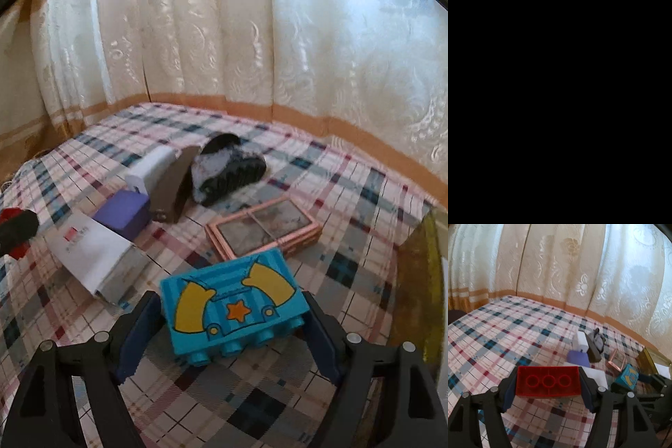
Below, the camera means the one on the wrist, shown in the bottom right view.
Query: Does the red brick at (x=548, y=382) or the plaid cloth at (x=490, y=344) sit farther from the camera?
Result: The plaid cloth
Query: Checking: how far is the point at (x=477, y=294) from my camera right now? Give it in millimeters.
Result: Around 405 mm
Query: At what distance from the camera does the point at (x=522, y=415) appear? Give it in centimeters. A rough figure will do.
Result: Around 10 cm
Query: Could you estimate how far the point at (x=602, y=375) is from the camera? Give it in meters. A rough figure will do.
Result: Around 0.16 m
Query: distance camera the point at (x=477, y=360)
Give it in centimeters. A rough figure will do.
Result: Around 14 cm
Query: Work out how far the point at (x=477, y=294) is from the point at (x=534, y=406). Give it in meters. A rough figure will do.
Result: Around 0.60 m
